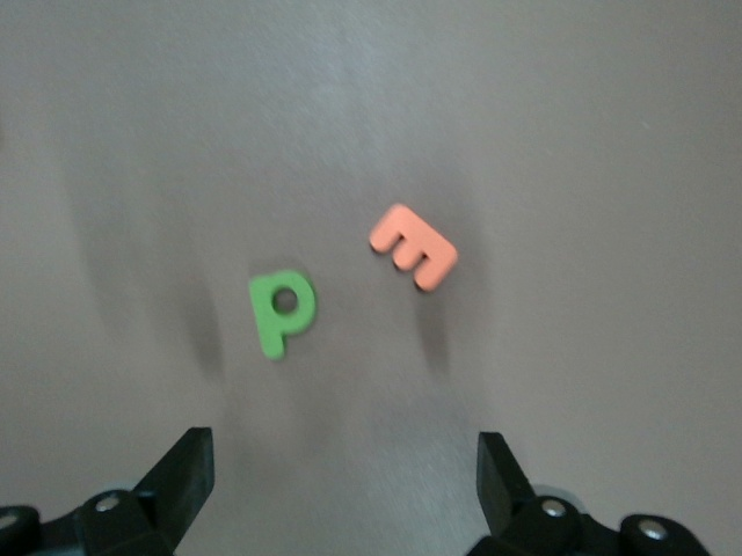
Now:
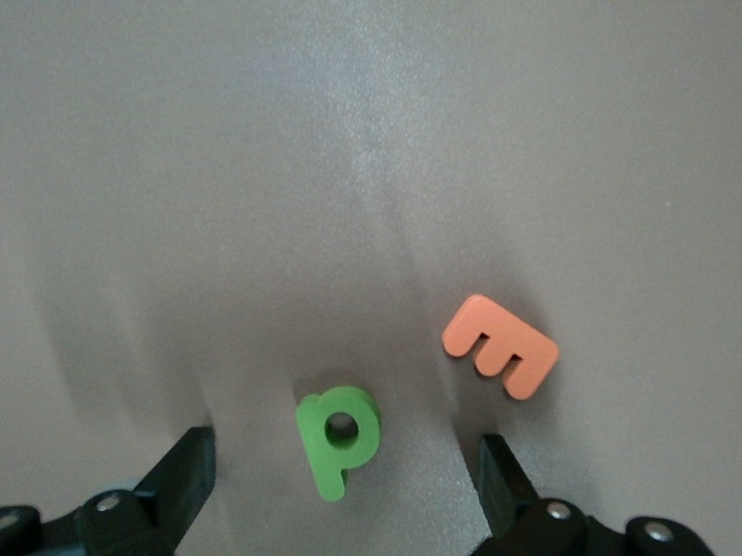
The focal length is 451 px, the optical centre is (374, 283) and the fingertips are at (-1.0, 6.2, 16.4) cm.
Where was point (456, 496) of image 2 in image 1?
[371, 367]
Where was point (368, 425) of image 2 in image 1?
[306, 299]
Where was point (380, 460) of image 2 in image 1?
[315, 332]
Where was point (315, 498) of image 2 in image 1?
[259, 353]
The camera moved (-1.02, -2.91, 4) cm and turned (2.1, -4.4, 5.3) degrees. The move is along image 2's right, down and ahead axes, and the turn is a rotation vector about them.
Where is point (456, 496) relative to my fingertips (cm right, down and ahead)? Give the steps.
Match in image 1: (371, 367)
Lens distortion: small
Without the rotation = (371, 367) rotated by (-2.1, 4.4, -5.3) degrees = (414, 383)
Disparity in y = 383 - 496 = -113 px
Pixels from centre = 383 - 283 = 100 px
Depth = (focal length × move down - pixels from centre × move ahead) / disparity = (451 × (-2.91) - 100 × 4) / (-113) = (-1312.41 - 400) / (-113) = -1712.41 / (-113) = 15.2 cm
Right of the camera = (x - centre x) × depth / focal length = (456 - 374) × 15.2 / 451 = 2.8 cm
Down from the camera = (y - centre y) × depth / focal length = (496 - 283) × 15.2 / 451 = 7.2 cm
Offset = (right, down, depth) - fingertips = (2.8, 7.2, 15.2) - (-1.0, 6.2, 16.4) = (3.8, 1.0, -1.2) cm
Would the fingertips close on that exact spot? maybe
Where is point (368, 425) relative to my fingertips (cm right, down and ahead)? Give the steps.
Match in image 1: (306, 299)
Lens distortion: small
Without the rotation = (306, 299) rotated by (-2.1, 4.4, -5.3) degrees = (343, 320)
Disparity in y = 320 - 425 = -105 px
Pixels from centre = 320 - 283 = 37 px
Depth = (focal length × move down - pixels from centre × move ahead) / disparity = (451 × (-2.91) - 37 × 4) / (-105) = (-1312.41 - 148) / (-105) = -1460.41 / (-105) = 13.9 cm
Right of the camera = (x - centre x) × depth / focal length = (368 - 374) × 13.9 / 451 = -0.2 cm
Down from the camera = (y - centre y) × depth / focal length = (425 - 283) × 13.9 / 451 = 4.4 cm
Offset = (right, down, depth) - fingertips = (-0.2, 4.4, 13.9) - (-1.0, 6.2, 16.4) = (0.8, -1.8, -2.5) cm
Would the fingertips close on that exact spot? no
